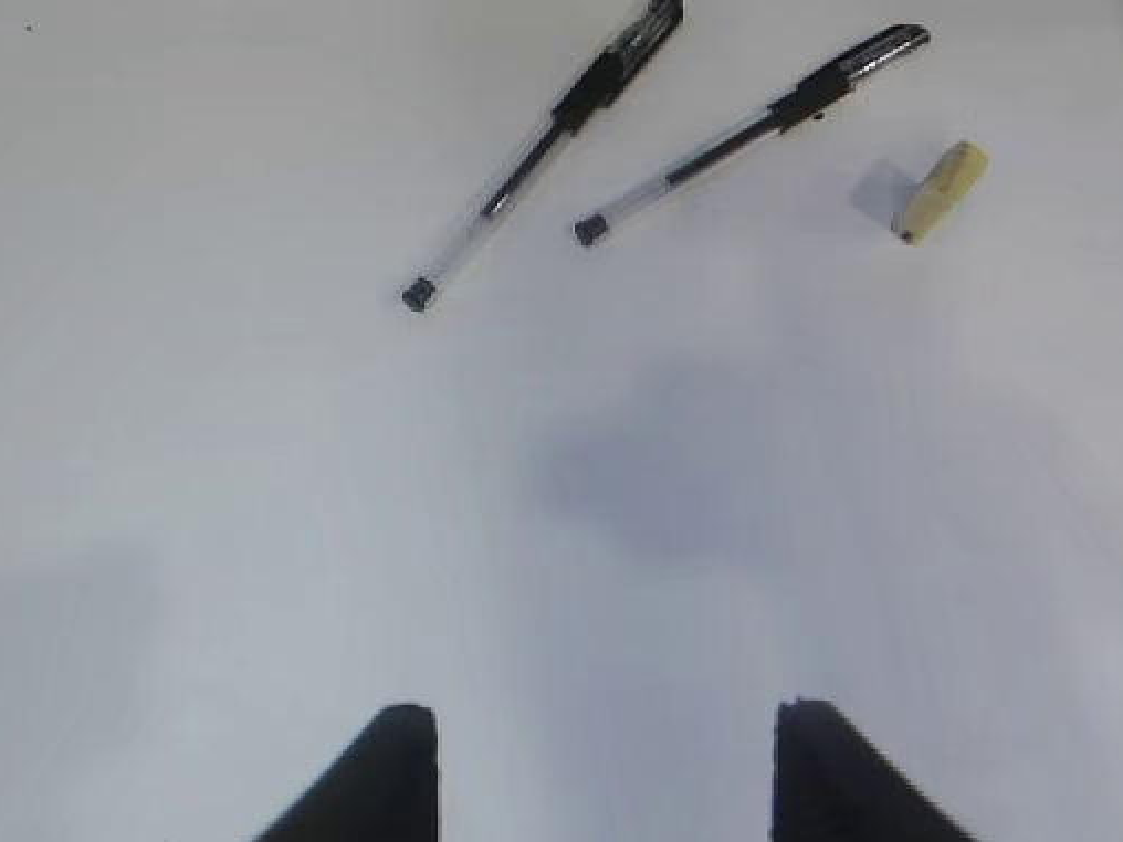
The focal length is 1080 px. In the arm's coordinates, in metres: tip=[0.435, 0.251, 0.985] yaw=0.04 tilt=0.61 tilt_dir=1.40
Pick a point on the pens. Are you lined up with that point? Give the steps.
Pens: pixel (547, 155)
Spot straight below the gripper: (493, 752)
Error right in the picture ~ 0.012 m
Error up in the picture ~ 0.198 m
Picture right, in the arm's axes = (cos(yaw), sin(yaw)) = (cos(0.04), sin(0.04)) = (0.999, 0.040)
Picture up, in the arm's axes = (-sin(yaw), cos(yaw)) = (-0.040, 0.999)
Move = error right * picture right + error up * picture up = 0.012 * (0.999, 0.040) + 0.198 * (-0.040, 0.999) = (0.004, 0.198) m
Goal = tip + move = (0.435, 0.251) + (0.004, 0.198) = (0.439, 0.449) m
Distance to move = sqrt(0.004**2 + 0.198**2) = 0.198 m
Lined up (within 0.02 m)? 0.198 >= 0.02, so no
